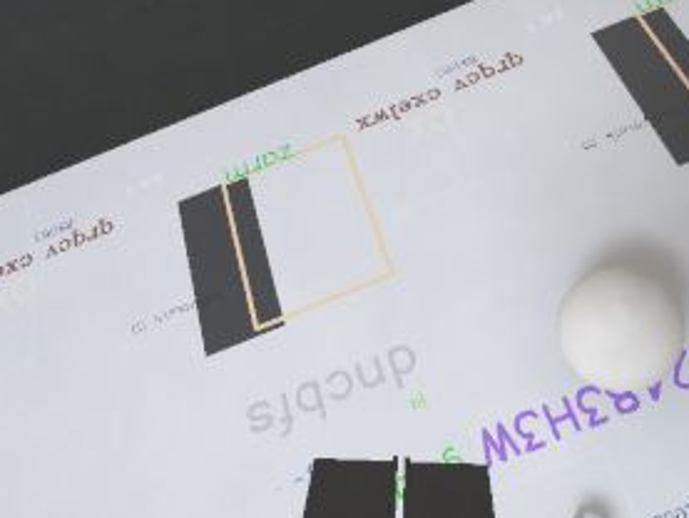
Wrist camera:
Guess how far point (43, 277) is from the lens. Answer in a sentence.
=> Seen from the camera, point (43, 277) lies at a depth of 54cm.
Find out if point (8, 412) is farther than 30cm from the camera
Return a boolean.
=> True
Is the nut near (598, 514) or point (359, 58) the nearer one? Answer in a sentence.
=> Out of the nut near (598, 514) and point (359, 58), closest to the camera is the nut near (598, 514).
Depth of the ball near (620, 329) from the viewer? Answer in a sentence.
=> The ball near (620, 329) has a depth from the camera of 34cm.
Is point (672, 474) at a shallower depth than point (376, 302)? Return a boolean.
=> True
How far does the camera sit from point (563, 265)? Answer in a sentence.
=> The distance between the lens and point (563, 265) is 43cm.
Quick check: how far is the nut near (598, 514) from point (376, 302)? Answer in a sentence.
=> The distance from the nut near (598, 514) to point (376, 302) is 18cm.
